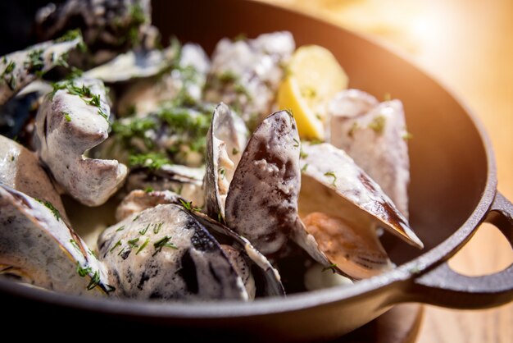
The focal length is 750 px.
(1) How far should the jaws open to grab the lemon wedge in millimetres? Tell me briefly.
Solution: About 35 millimeters across.
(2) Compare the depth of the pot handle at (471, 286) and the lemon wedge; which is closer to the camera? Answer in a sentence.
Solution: It's the pot handle.
